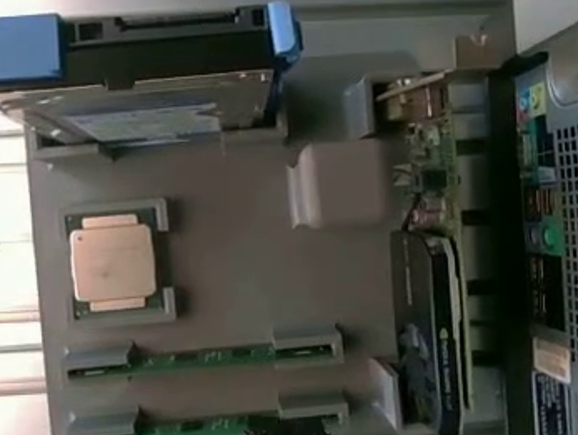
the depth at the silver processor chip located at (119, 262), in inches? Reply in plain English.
The estimated depth of the silver processor chip located at (119, 262) from the camera is 13.3 in.
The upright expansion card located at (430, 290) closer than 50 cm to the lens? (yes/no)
Yes
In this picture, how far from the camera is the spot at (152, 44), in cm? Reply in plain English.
The spot at (152, 44) sits 20.8 cm from the camera.
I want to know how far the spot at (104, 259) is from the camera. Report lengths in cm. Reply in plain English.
The range from the camera to the spot at (104, 259) is 33.8 cm.
